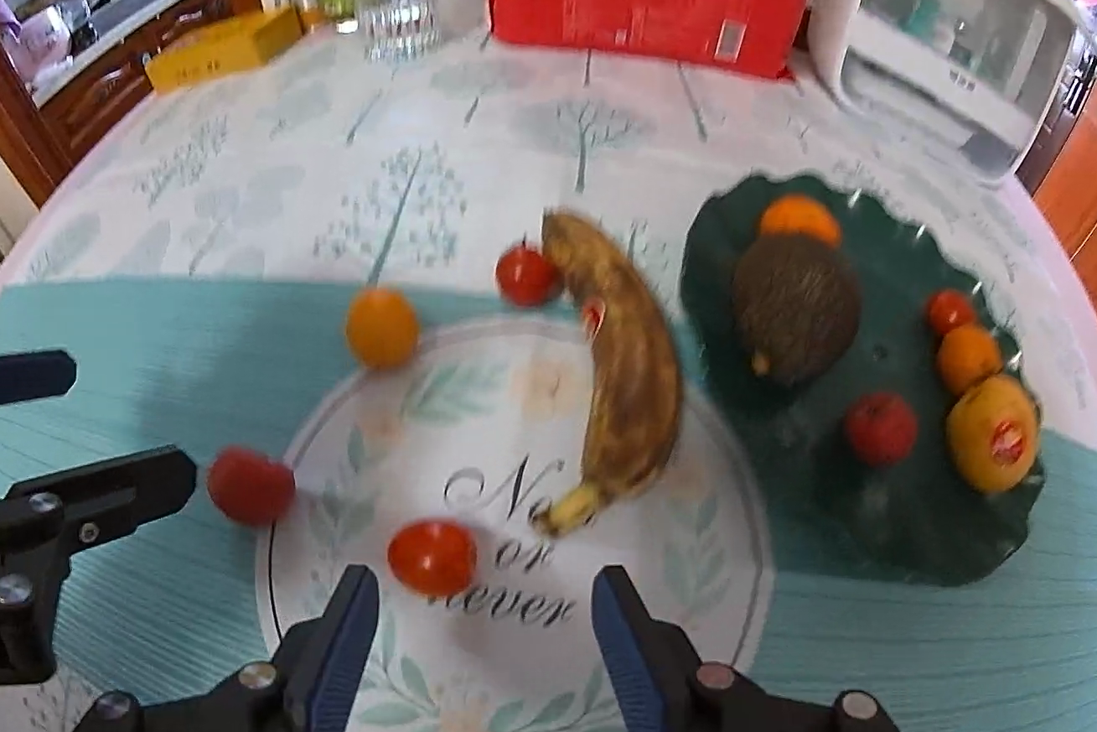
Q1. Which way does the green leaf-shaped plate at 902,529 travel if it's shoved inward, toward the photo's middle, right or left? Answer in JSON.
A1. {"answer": "left"}

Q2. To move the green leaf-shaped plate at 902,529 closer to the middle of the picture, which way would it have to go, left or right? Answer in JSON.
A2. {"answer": "left"}

